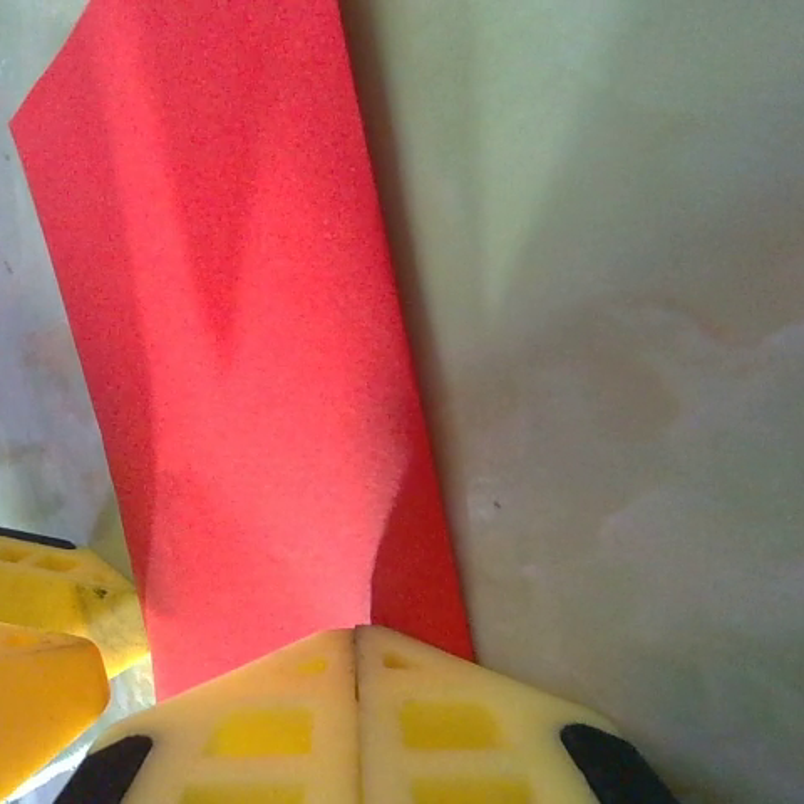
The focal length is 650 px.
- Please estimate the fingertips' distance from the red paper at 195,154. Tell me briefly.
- Straight-line range from the fingertips to the red paper at 195,154: 7.7 cm.
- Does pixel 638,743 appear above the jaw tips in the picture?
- No.
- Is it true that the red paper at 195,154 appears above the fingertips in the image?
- Yes.
